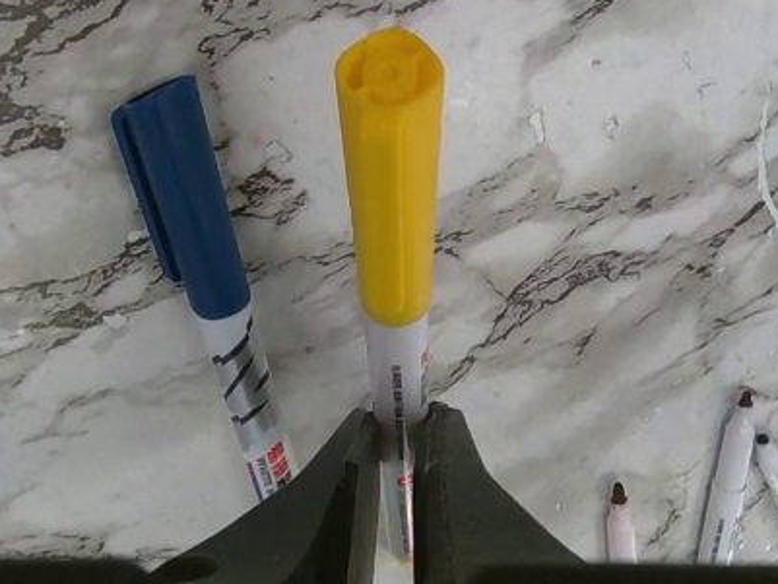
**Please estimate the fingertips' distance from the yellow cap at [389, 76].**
It measures 0.081 metres.

